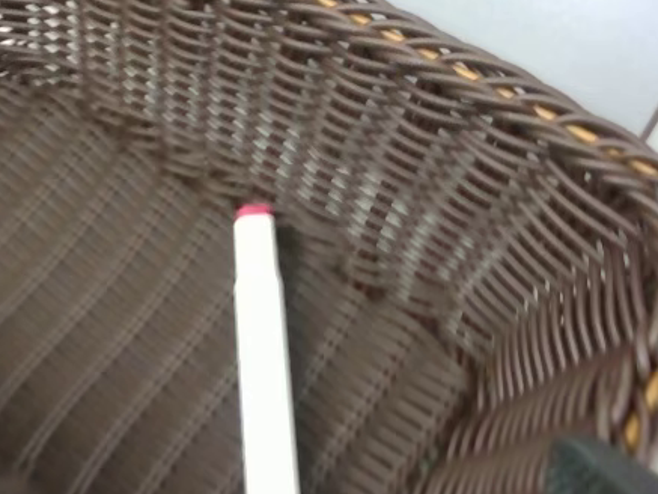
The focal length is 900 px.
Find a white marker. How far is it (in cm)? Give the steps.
Location: (267, 404)
Edges: (239, 410), (292, 407)
Apparent size = √((292 − 239)² + (410 − 407)²) = 53 px
True size ≈ 1.7 cm
Depth = focal length × true size ÷ apparent size = 900 × 1.7 ÷ 53 = 28.9 cm
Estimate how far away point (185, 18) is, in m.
0.287
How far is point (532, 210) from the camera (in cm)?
25.3
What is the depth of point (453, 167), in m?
0.261
